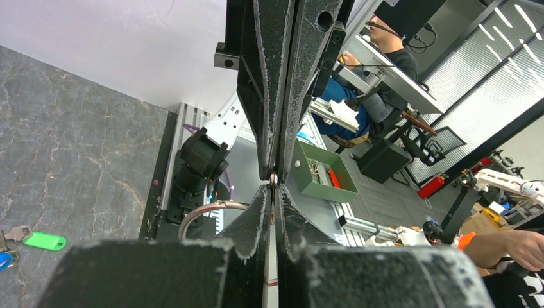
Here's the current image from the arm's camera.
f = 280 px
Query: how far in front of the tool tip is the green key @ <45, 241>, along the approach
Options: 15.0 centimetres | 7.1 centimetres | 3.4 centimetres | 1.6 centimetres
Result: 7.1 centimetres
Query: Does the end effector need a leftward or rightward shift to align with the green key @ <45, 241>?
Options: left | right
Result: left
